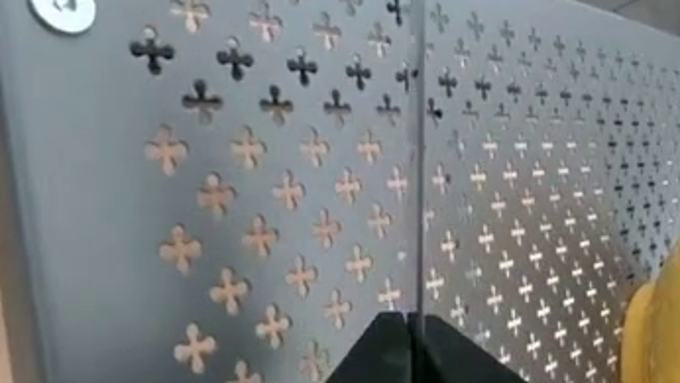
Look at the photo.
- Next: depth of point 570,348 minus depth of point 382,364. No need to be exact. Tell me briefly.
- by 105 millimeters
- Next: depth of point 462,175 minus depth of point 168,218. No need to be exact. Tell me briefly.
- by 59 millimeters
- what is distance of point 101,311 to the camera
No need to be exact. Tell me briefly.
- 90 millimeters.
